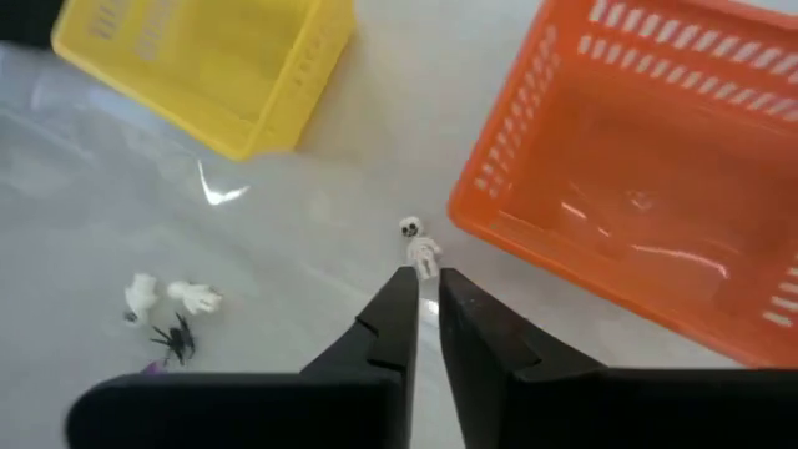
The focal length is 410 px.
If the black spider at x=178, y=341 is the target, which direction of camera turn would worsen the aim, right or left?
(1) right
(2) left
1
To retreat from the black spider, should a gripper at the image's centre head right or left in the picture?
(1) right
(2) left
1
